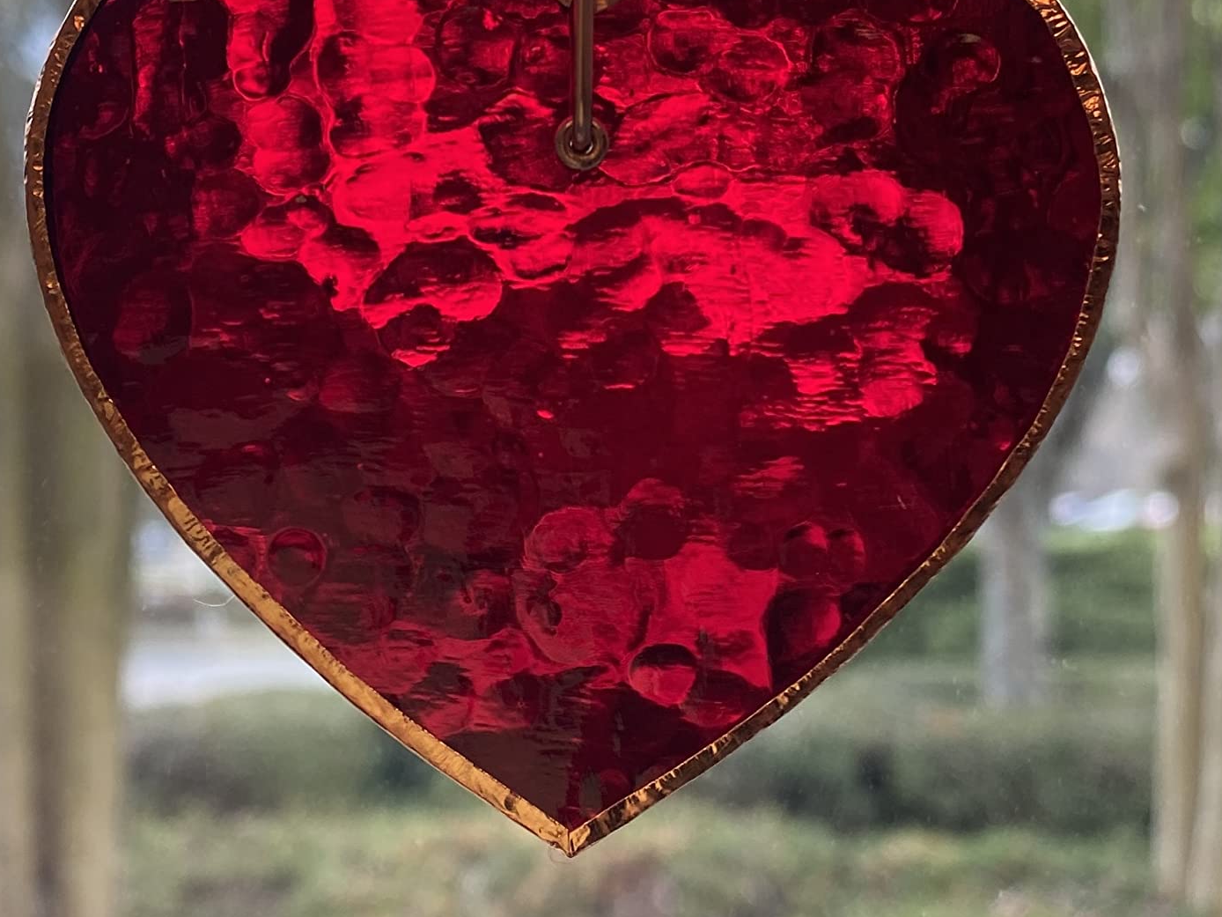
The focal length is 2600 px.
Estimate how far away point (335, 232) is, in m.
0.225
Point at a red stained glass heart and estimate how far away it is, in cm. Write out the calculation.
Location: (550, 319)
Edges: (46, 264), (1091, 328)
Apparent size = sqrt((1091 - 46)**2 + (328 - 264)**2) = 1047 px
Real size ~ 9.1 cm
Distance from the camera = focal length * real size / apparent size = 2600 * 9.1 / 1047 = 22.6 cm
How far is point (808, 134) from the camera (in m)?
0.224
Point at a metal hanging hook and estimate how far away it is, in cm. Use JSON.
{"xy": [582, 120], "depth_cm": 22.2}
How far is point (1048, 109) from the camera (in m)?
0.221
